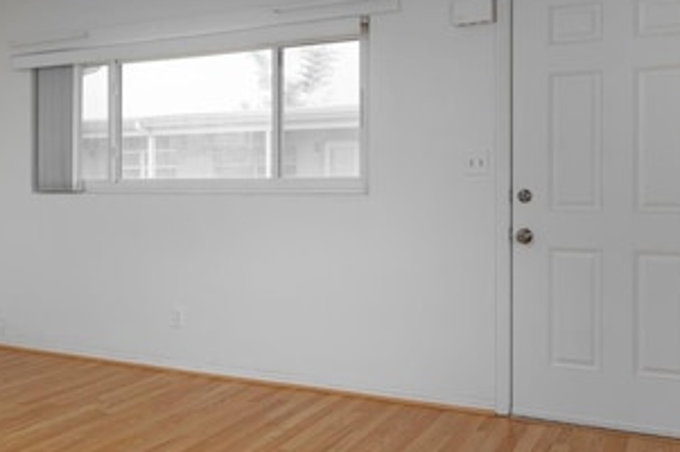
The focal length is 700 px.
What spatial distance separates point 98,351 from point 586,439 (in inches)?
126

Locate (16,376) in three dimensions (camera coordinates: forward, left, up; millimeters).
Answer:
(4497, 2028, -925)

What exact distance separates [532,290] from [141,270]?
2539 mm

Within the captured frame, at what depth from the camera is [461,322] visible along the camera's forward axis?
12.2 ft

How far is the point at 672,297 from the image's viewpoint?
328cm

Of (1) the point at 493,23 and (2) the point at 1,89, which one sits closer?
(1) the point at 493,23

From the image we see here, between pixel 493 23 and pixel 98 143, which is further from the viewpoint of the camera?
pixel 98 143

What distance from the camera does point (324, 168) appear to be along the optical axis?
4.07 m

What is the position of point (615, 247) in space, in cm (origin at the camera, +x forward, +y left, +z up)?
(337, -130, -9)

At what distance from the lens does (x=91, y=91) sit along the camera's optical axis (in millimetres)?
4902

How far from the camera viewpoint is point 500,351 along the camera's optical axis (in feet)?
11.9

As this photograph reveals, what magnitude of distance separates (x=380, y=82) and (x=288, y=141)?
0.71 meters

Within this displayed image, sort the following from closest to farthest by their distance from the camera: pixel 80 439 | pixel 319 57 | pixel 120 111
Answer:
pixel 80 439 < pixel 319 57 < pixel 120 111

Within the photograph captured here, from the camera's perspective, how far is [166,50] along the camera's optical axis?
4.45m

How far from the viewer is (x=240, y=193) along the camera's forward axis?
14.0 feet

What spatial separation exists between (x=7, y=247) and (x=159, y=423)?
7.96 feet

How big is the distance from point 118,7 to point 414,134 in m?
2.30

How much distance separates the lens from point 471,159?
11.9 feet

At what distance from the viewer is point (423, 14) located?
368cm

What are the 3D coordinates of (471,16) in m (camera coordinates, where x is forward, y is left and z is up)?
(3.53, -0.67, 1.08)

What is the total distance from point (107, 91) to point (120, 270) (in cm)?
124

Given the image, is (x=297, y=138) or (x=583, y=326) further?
(x=297, y=138)

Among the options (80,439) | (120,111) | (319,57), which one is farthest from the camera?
(120,111)
